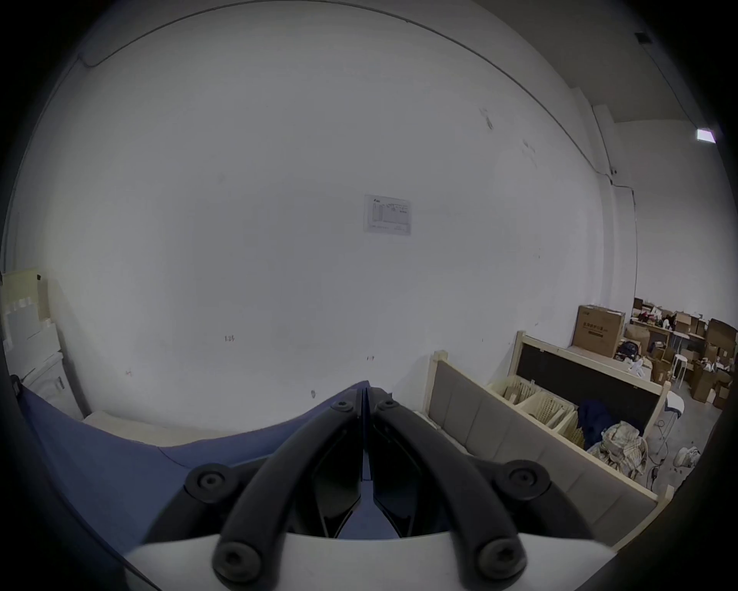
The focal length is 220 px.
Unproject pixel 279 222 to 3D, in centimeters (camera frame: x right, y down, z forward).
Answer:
(-34.4, -28.2, 76.0)

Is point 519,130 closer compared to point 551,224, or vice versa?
point 519,130

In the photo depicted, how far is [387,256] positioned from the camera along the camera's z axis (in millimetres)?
927

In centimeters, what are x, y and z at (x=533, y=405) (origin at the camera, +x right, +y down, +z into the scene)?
(111.9, 74.8, 109.0)

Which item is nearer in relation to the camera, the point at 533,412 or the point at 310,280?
the point at 310,280

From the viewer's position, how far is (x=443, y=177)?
95.9cm

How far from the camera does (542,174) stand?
1265 millimetres

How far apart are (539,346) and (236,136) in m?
2.072

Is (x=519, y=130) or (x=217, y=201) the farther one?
(x=519, y=130)

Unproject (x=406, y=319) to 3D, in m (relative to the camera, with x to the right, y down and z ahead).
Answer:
(0.175, 0.111, 1.004)

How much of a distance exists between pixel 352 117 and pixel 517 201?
1161 mm

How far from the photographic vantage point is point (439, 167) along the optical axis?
3.095 feet

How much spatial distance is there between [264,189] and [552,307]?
2255mm

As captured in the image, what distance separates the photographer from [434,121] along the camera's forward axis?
895mm

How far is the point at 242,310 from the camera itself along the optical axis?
76.3 centimetres

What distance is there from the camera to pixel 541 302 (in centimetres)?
142.0

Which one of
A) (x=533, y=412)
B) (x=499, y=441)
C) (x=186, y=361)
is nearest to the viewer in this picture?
(x=499, y=441)

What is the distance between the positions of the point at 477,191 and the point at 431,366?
988 mm

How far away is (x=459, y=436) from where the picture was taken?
0.761 meters

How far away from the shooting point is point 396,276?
95.5 cm

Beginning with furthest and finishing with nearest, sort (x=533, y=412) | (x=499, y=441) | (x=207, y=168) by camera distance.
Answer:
(x=533, y=412) > (x=207, y=168) > (x=499, y=441)

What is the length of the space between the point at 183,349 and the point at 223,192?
2.174ft

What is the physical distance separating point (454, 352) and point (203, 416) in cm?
135.4
